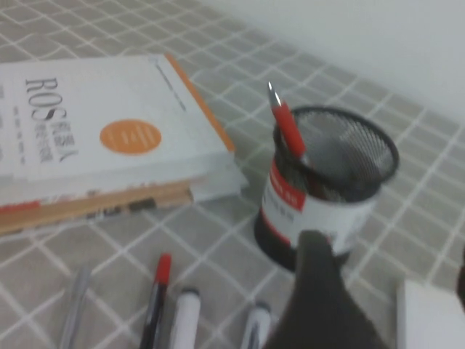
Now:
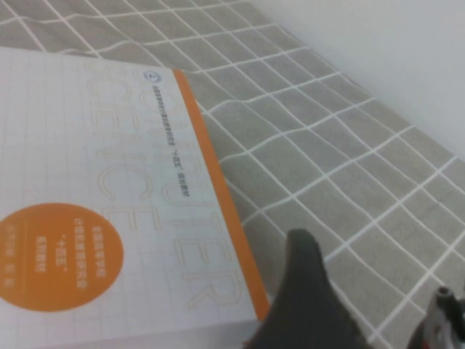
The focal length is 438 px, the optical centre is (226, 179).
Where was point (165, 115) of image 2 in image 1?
[165, 77]
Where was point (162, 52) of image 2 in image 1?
[153, 50]
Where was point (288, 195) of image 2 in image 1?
[246, 114]
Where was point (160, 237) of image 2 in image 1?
[176, 126]
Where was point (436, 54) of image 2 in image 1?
[333, 13]
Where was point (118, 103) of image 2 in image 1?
[138, 76]
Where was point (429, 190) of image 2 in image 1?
[340, 99]
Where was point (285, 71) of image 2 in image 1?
[237, 46]
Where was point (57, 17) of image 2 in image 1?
[83, 41]
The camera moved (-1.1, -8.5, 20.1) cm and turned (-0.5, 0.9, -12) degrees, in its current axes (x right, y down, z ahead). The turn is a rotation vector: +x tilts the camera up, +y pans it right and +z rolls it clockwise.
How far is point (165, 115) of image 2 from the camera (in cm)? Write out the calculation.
In image 1: (165, 77)
Lens distortion: small
Corrected for the turn = (165, 77) rotated by (0.5, -0.9, 12) degrees = (181, 62)
Shift in y = 62 - 115 = -53 px
Pixels from centre = 62 - 179 = -117 px
Depth = (focal length · move down - pixels from centre · move ahead) / shift = (438 · (-8.5) - (-117) · 20.1) / (-53) = (-3723 - (-2351.7)) / (-53) = -1371.3 / (-53) = 25.9 cm
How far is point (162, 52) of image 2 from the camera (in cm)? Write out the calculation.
In image 1: (153, 50)
Lens distortion: small
Corrected for the turn = (153, 50) rotated by (0.5, -0.9, 12) degrees = (175, 32)
Shift in y = 32 - 52 = -20 px
Pixels from centre = 32 - 179 = -147 px
Depth = (focal length · move down - pixels from centre · move ahead) / shift = (438 · (-8.5) - (-147) · 20.1) / (-20) = (-3723 - (-2954.7)) / (-20) = -768.3 / (-20) = 38.4 cm
